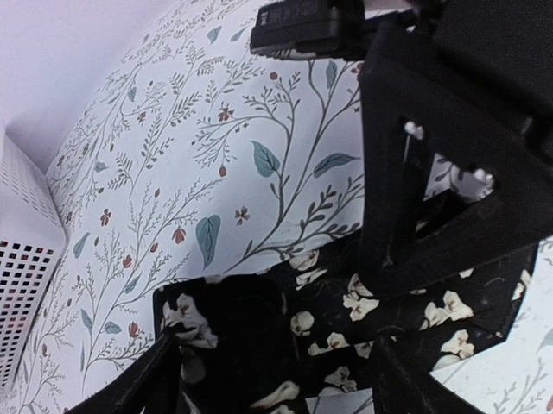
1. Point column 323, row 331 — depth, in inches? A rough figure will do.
Around 5 in.
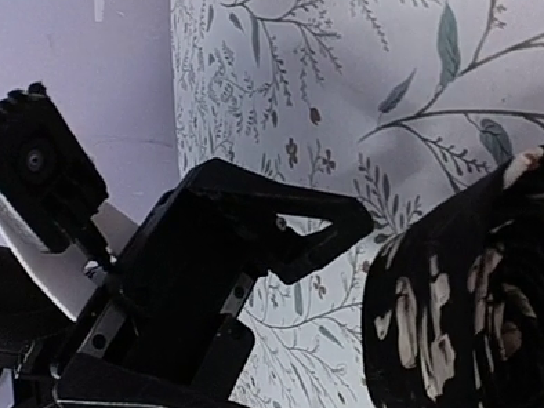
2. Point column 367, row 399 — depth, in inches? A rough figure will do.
Around 9 in.
